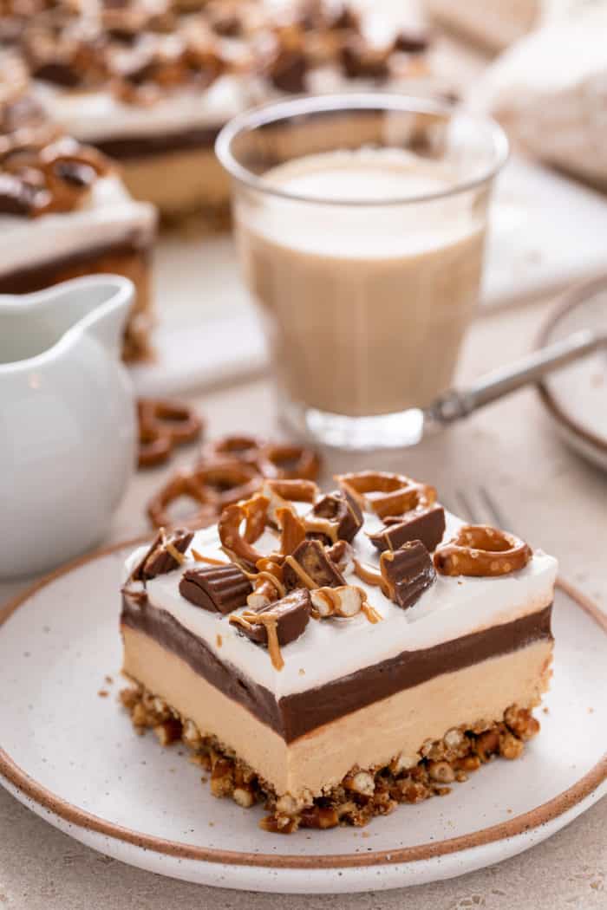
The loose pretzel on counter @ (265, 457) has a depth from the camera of 20.0 in.
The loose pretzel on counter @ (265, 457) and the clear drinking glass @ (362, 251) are 2.4 in apart.
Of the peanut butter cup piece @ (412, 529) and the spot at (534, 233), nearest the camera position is the peanut butter cup piece @ (412, 529).
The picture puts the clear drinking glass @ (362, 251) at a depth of 19.7 in.
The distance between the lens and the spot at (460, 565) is 15.2 in.
